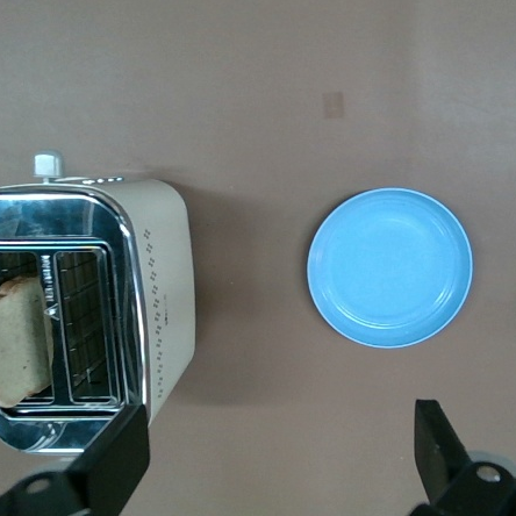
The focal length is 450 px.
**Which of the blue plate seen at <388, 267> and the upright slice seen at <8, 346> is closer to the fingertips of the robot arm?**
The upright slice.

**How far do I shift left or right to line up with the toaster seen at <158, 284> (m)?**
Left by 0.137 meters.

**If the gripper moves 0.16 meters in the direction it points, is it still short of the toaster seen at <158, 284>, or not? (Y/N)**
Y.

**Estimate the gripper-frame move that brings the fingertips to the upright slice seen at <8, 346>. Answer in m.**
Left by 0.245 meters, then down by 0.044 meters, then forward by 0.206 meters.

